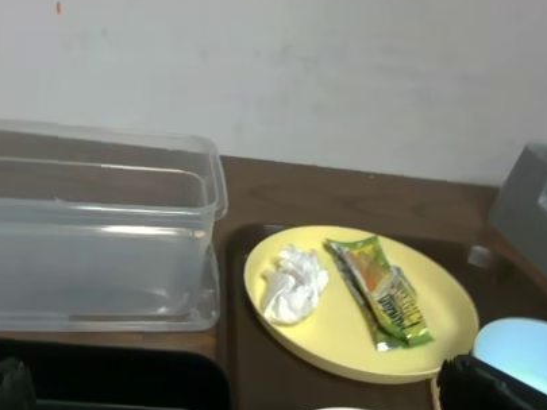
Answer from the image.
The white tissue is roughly 4.8 centimeters across.
